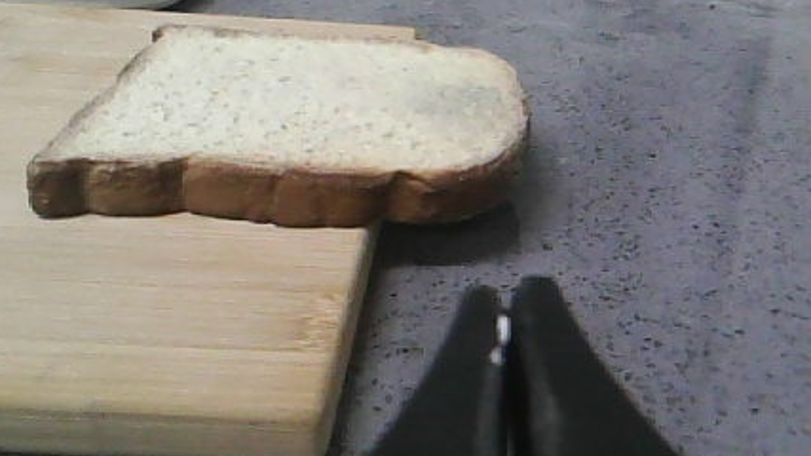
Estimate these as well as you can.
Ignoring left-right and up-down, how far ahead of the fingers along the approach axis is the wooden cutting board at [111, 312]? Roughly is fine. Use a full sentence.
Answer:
Moving straight along its axis, the tool tip reaches the level of the wooden cutting board after 10 cm.
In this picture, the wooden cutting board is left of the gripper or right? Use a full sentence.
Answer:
Aligning the TCP with the wooden cutting board requires a shift to the left.
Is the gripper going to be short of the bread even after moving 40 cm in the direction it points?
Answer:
No
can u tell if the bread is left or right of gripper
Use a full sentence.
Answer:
For alignment with the bread, the direction of travel is left.
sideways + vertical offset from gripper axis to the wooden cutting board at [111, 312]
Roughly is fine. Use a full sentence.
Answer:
To line the gripper up with the wooden cutting board at [111, 312] in its own frame, it should move 10 cm left and 6 cm down.
